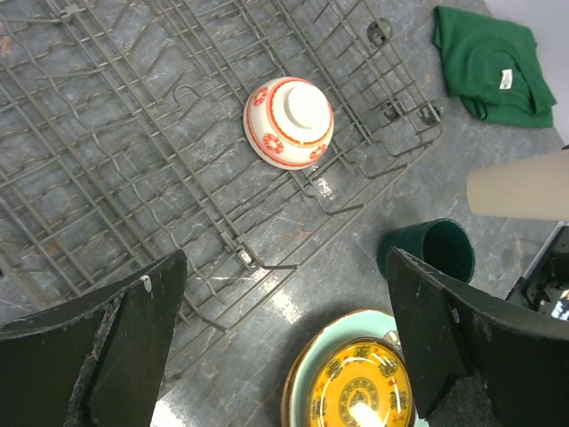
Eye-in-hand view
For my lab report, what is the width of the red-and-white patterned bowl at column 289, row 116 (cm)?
10.5 cm

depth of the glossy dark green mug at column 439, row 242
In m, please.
I'd estimate 0.458 m.

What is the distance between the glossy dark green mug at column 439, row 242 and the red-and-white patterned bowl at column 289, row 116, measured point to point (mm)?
Looks like 258 mm.

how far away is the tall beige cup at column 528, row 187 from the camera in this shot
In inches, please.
The camera is 15.4 in from the tall beige cup at column 528, row 187.

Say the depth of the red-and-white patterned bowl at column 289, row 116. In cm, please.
Close to 37.5 cm.

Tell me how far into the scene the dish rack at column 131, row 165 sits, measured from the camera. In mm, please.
The depth is 358 mm.

